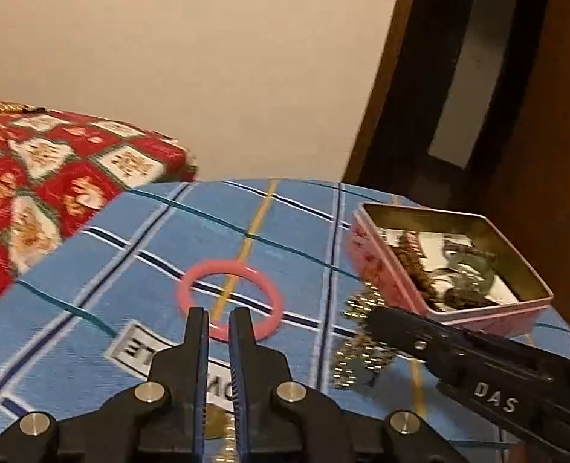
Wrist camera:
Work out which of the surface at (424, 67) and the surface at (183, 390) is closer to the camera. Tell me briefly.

Looks like the surface at (183, 390).

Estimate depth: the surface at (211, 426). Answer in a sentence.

The depth is 17.6 cm.

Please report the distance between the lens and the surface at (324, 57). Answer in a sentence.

It's about 123.7 cm away.

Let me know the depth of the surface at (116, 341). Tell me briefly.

19.5 cm.

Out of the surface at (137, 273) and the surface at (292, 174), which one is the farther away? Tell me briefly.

The surface at (292, 174).

